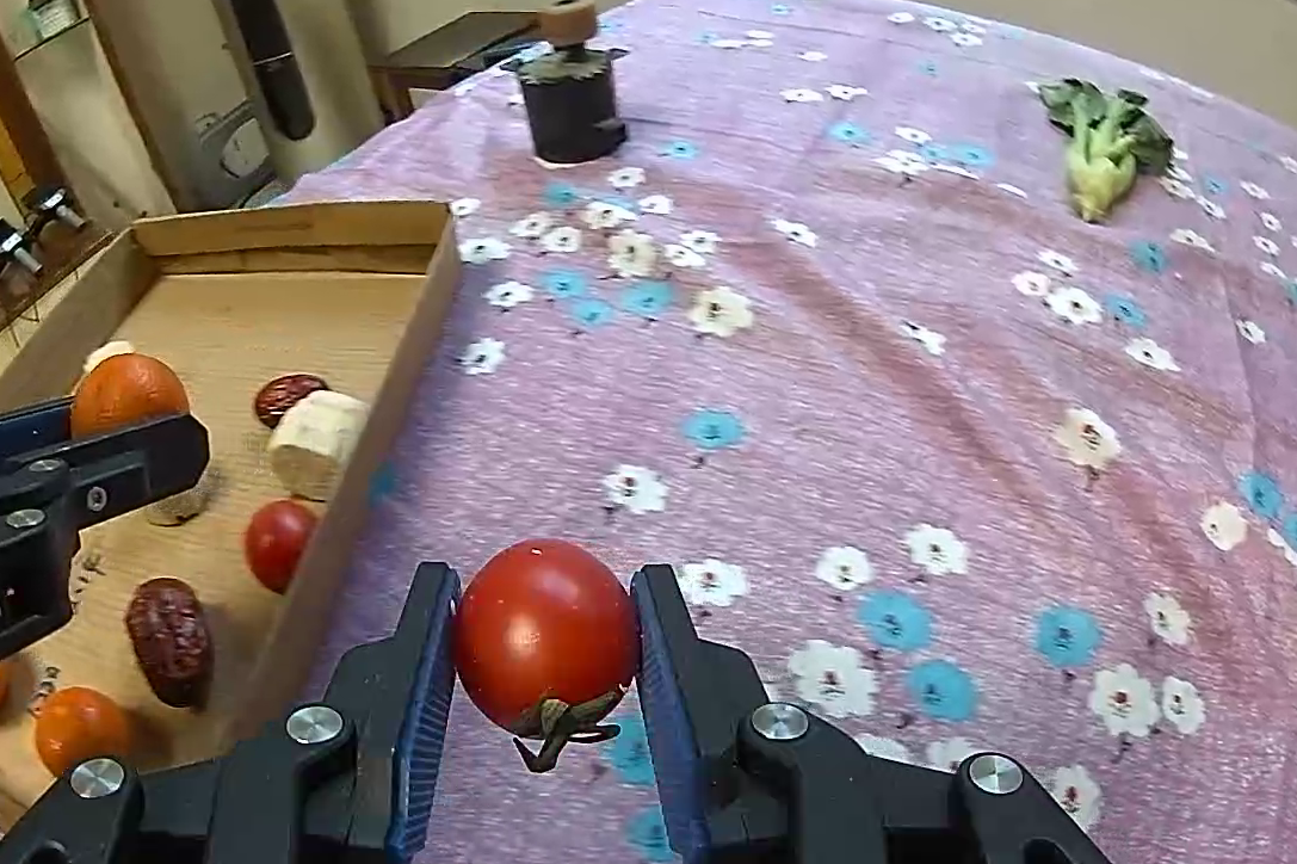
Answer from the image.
(1) Width of the red tomato seen at (544, 634) please. No need to be exact.
Solution: ~3 centimeters.
(2) Point to a small tomato, then give the depth in cm.
Solution: (278, 544), 22 centimeters
